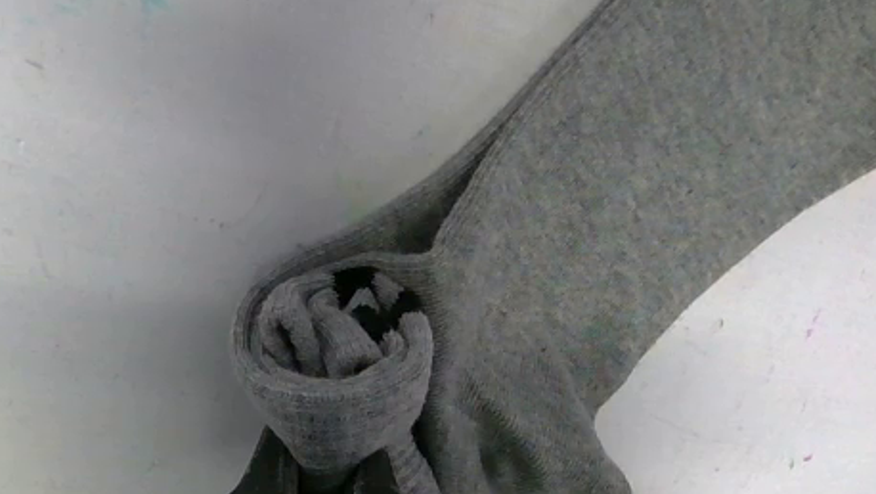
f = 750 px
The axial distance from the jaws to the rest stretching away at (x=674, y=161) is 6 centimeters.
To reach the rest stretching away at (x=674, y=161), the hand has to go right.
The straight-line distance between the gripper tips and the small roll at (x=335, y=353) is 2 centimeters.
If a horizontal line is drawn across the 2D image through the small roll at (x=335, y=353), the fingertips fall below it.
